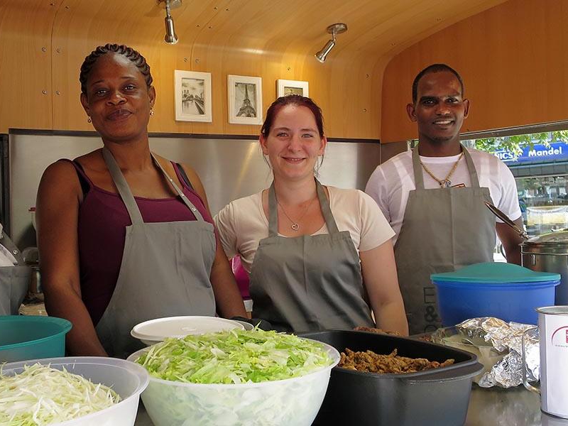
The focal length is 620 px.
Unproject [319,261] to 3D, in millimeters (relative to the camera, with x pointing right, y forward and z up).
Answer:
(116, 2051, -160)

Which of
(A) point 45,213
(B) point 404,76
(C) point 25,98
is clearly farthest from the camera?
(B) point 404,76

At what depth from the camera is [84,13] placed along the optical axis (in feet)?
12.2

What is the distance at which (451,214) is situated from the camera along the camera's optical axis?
8.33 ft

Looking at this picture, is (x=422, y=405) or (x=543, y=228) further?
(x=543, y=228)

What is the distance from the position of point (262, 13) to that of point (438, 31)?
1.37 metres

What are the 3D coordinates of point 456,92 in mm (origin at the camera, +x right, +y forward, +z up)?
(717, 2657, 504)

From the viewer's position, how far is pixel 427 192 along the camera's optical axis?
2.56m

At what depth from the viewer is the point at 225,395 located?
950 mm

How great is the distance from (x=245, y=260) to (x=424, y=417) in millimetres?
1139

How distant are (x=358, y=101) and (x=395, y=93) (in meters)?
0.30

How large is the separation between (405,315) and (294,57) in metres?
3.04

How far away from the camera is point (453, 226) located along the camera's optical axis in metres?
2.54

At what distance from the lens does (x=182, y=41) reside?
4212mm

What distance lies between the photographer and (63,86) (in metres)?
3.80

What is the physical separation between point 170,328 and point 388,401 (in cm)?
51

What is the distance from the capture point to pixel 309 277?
2.07 m

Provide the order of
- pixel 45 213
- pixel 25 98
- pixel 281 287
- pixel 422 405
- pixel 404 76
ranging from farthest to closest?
pixel 404 76, pixel 25 98, pixel 281 287, pixel 45 213, pixel 422 405

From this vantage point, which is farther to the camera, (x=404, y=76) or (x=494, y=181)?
(x=404, y=76)

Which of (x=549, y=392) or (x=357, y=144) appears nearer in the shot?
(x=549, y=392)

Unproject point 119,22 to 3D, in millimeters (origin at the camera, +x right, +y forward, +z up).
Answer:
(-1051, 3894, 1220)

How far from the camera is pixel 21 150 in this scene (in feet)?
12.0

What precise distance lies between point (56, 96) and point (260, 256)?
235 cm
